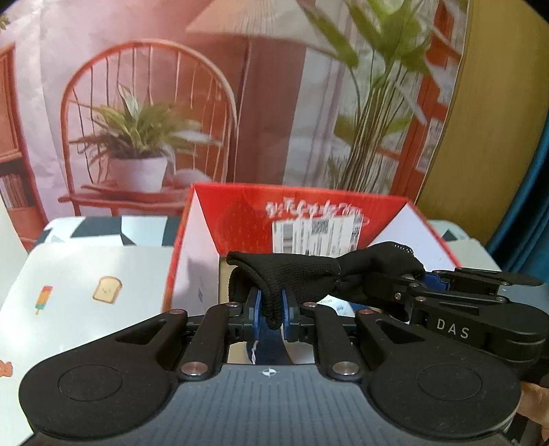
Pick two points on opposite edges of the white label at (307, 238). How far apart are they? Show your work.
Physical span: about 12.8 cm
Endpoints: (272, 241), (359, 234)
Span in pixels = sqrt((359 - 272)^2 + (241 - 234)^2) = 87 px
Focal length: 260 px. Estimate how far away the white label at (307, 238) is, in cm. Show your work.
Distance from the camera = focal length * physical span / span in pixels = 260 * 12.8 / 87 = 38.3 cm
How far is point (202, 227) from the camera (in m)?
0.299
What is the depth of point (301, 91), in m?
0.444
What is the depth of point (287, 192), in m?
0.311
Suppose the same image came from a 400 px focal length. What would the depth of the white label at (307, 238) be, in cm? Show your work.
Distance from the camera = focal length * physical span / span in pixels = 400 * 12.8 / 87 = 58.9 cm
